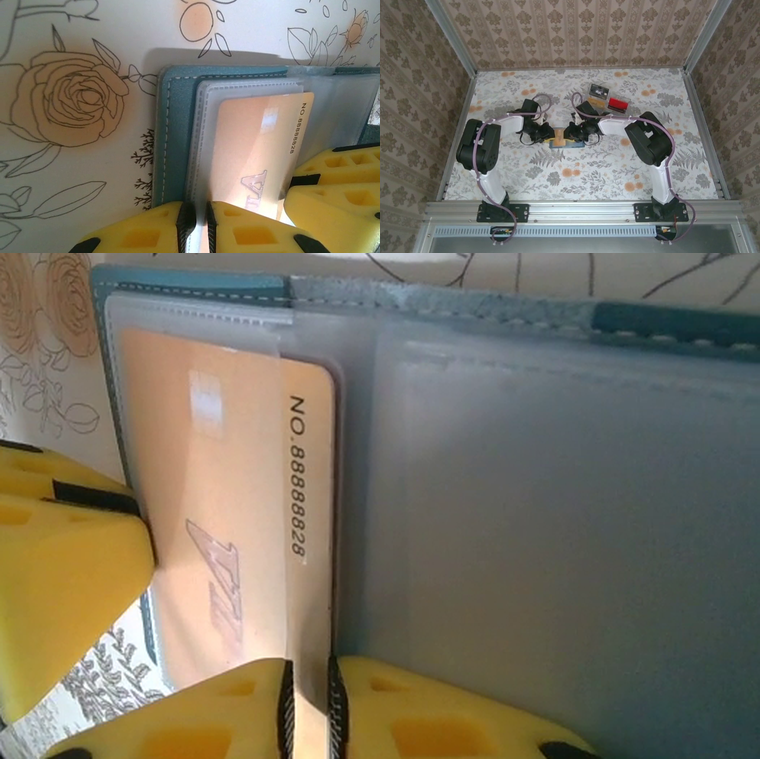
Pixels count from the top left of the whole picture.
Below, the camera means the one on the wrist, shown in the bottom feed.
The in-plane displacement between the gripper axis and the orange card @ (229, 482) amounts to 0.6 inches left and 1.1 inches up.
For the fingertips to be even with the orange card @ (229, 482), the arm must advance 0.7 inches.
